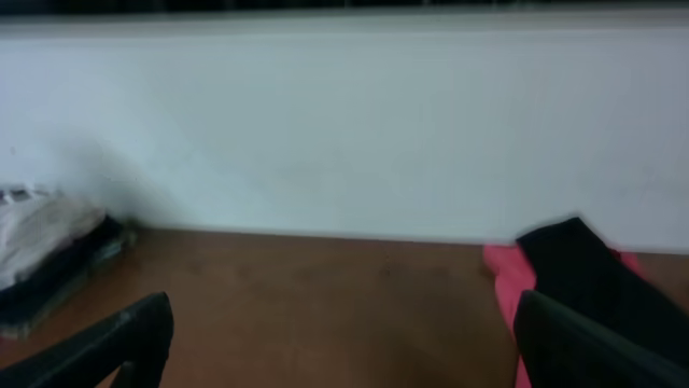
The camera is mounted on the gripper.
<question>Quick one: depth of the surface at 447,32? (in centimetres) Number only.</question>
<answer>46.6</answer>
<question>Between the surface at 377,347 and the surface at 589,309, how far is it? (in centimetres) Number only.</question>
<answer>30.2</answer>
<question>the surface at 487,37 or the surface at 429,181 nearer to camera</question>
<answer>surface at 487,37</answer>
